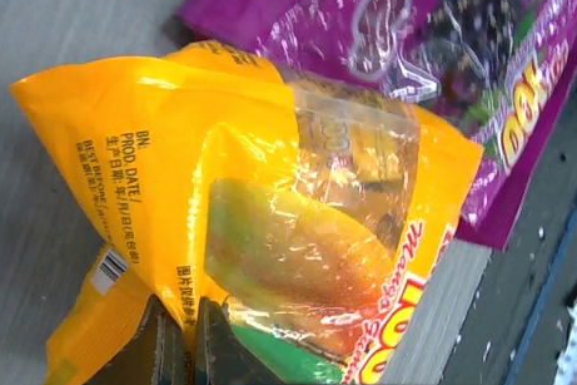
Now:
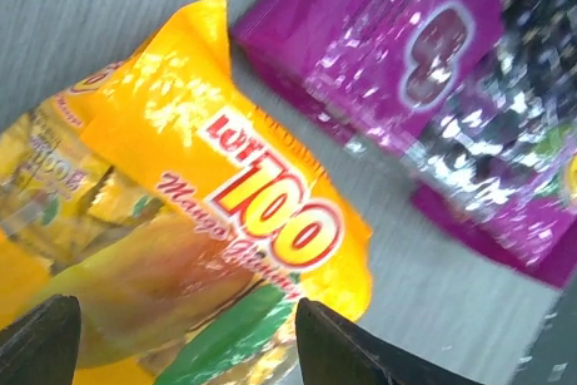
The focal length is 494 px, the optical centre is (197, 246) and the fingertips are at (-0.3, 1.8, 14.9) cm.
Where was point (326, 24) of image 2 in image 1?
[277, 0]
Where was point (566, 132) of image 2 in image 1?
[498, 95]
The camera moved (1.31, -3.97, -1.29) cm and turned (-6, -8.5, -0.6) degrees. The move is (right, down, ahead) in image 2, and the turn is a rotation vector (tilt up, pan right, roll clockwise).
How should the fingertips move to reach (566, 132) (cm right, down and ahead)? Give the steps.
Match in image 1: (498, 95)
Lens distortion: small
With the camera's turn undone = (498, 95) rotated by (6, 8.5, 0.6) degrees = (628, 19)
Parallax in y = 19 − 132 = -113 px
Pixels from centre = 19 − 246 = -227 px
Depth = (focal length × move down − pixels from centre × move ahead) / parallax = (494 × (-3.97) − (-227) × (-1.29)) / (-113) = (-1961.18 − 292.83) / (-113) = -2254.01 / (-113) = 19.9 cm
Right of the camera ≈ 15.1 cm
Down from the camera ≈ -4.6 cm
From the fingertips = (right, down, depth) − fingertips = (15.1, -4.6, 19.9) − (-0.3, 1.8, 14.9) = (15.4, -6.4, 5.0) cm
Would closing now pinch that exact spot? no
